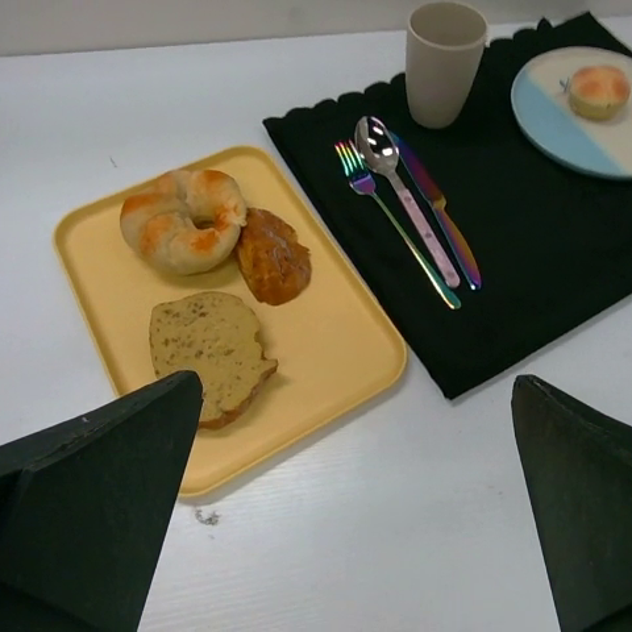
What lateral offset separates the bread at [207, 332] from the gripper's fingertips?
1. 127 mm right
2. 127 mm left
2
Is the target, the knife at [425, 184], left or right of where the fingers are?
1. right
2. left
1
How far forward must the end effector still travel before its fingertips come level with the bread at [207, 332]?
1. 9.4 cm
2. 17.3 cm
2
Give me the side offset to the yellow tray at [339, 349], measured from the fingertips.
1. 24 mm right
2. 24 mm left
2
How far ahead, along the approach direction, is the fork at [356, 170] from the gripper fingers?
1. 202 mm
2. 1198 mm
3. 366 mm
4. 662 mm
3
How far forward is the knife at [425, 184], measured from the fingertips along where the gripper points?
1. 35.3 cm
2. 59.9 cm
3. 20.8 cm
1
